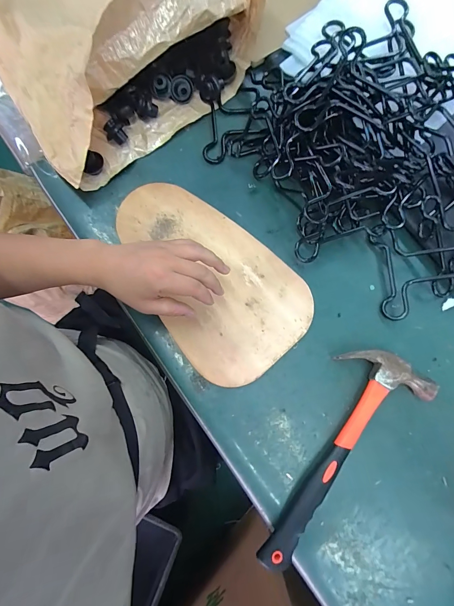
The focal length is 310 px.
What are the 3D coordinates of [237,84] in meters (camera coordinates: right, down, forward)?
(0.019, -0.399, 0.557)

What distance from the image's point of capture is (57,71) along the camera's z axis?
516 millimetres

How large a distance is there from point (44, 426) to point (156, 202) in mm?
372

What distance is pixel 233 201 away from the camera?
0.522 m

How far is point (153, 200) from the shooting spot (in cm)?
50.4

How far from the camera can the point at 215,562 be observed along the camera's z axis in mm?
1017

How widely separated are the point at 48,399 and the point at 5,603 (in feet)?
0.444

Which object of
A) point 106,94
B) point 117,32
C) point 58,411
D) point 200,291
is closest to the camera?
point 58,411

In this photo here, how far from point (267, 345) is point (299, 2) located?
932 millimetres

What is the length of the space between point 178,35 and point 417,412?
665mm

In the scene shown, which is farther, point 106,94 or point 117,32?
point 106,94

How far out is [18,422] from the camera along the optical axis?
222mm

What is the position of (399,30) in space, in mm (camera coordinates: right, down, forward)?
(278, -438, 492)

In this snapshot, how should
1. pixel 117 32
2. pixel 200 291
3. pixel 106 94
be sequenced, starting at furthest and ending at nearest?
1. pixel 106 94
2. pixel 117 32
3. pixel 200 291

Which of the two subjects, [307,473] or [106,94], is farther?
[106,94]

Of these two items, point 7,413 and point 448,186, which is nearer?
point 7,413

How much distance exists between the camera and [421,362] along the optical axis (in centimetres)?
46.7

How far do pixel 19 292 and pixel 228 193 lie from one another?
1.151 ft

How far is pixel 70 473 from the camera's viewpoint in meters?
0.227

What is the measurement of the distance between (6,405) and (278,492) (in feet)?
1.209

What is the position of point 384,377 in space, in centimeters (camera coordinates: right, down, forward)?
(22.4, 10.7, 43.6)

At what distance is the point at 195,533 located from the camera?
1.075 metres

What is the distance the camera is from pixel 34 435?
225mm
